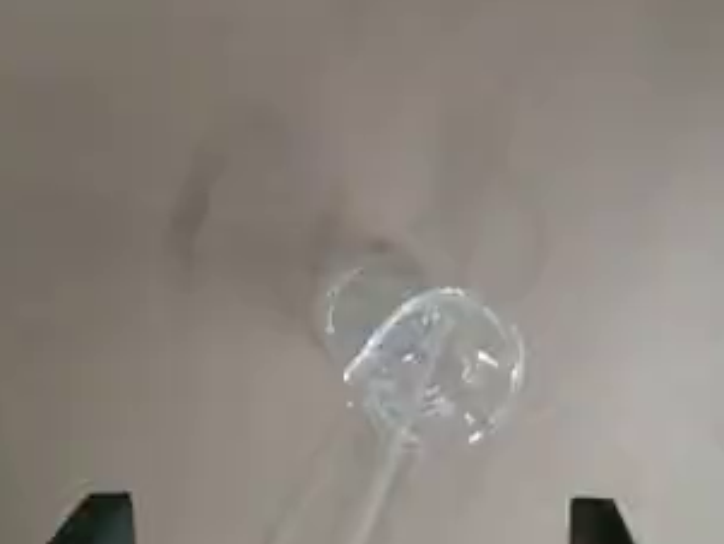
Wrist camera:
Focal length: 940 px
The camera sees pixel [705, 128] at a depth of 32.8 centimetres.
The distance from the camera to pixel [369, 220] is 30.2 centimetres.
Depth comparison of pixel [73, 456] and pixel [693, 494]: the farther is pixel [693, 494].
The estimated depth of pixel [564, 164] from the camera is 31.6 centimetres.
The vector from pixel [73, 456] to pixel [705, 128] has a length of 24.1 centimetres.
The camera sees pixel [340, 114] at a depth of 29.1 centimetres.
